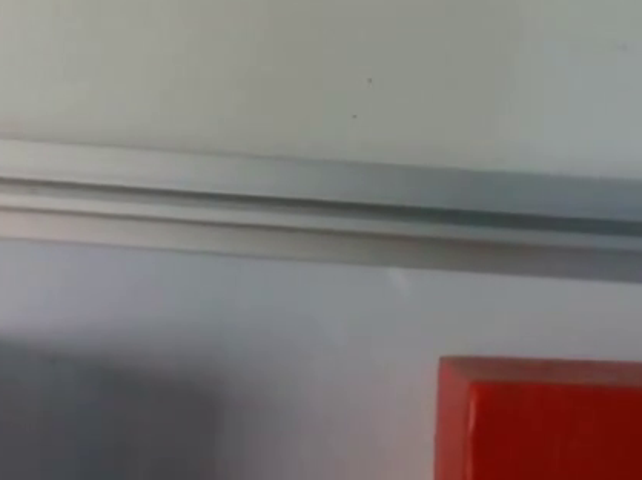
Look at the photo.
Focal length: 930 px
What's the depth of the spot at pixel column 185, row 401 in this frame?

158 millimetres.

So how far away from us is the spot at pixel column 241, row 29 in this picture?

166 millimetres.

What's the z-distance of the spot at pixel column 518, row 51 from the camera?

162 millimetres.

Under 80 millimetres from the camera, the spot at pixel column 111, row 118?

No.

distance camera the spot at pixel column 264, row 270

158 millimetres.

Give the depth of the spot at pixel column 579, row 94 relative to the camera.

161 millimetres.

distance camera the spot at pixel column 228, row 436

157 millimetres.

